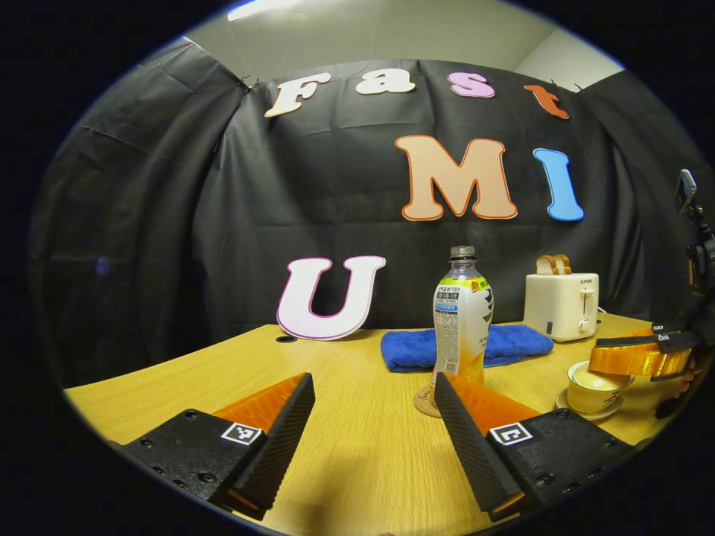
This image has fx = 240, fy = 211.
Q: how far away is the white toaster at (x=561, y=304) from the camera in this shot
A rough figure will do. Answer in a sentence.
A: The white toaster at (x=561, y=304) appears at a camera distance of 39 cm.
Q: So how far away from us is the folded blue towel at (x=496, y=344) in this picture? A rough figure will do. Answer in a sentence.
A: The image puts the folded blue towel at (x=496, y=344) at a depth of 37 cm.
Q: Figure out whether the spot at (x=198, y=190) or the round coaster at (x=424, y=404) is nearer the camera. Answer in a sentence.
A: Looking at the round coaster at (x=424, y=404) and the spot at (x=198, y=190), the camera sits closer to the round coaster at (x=424, y=404).
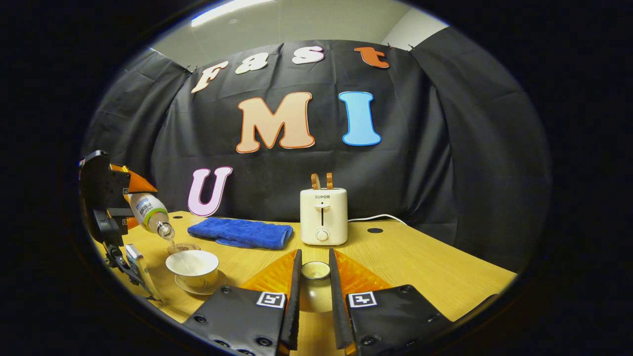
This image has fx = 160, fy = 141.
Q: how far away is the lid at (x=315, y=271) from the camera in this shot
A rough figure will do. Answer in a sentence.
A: The lid at (x=315, y=271) appears at a camera distance of 12 cm.
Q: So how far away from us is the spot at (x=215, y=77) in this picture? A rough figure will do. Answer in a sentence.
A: The image puts the spot at (x=215, y=77) at a depth of 74 cm.
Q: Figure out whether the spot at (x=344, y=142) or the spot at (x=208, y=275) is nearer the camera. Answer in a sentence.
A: Looking at the spot at (x=208, y=275) and the spot at (x=344, y=142), the camera sits closer to the spot at (x=208, y=275).
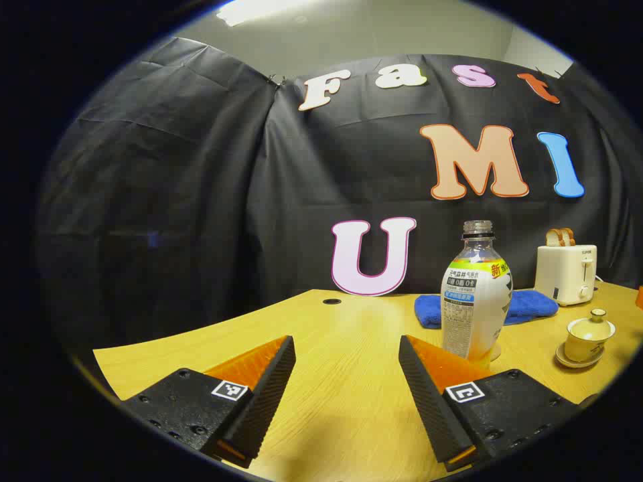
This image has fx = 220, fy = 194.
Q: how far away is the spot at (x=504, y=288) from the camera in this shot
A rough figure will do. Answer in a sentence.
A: The spot at (x=504, y=288) appears at a camera distance of 11 cm.
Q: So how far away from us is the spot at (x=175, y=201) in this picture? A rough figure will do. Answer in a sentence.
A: The image puts the spot at (x=175, y=201) at a depth of 64 cm.
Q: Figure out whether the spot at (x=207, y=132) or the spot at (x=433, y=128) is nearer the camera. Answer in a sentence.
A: Looking at the spot at (x=433, y=128) and the spot at (x=207, y=132), the camera sits closer to the spot at (x=433, y=128).
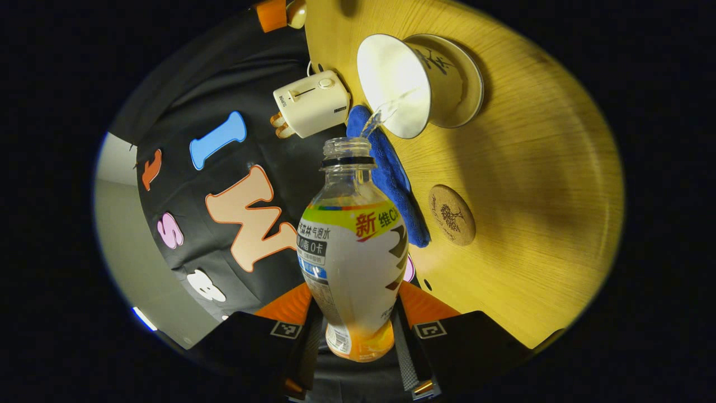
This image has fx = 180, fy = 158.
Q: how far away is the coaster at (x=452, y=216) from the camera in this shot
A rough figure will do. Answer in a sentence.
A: The coaster at (x=452, y=216) appears at a camera distance of 26 cm.
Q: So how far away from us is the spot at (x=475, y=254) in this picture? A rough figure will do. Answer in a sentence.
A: The image puts the spot at (x=475, y=254) at a depth of 24 cm.
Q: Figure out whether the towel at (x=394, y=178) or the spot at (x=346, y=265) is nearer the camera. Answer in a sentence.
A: Looking at the spot at (x=346, y=265) and the towel at (x=394, y=178), the camera sits closer to the spot at (x=346, y=265).
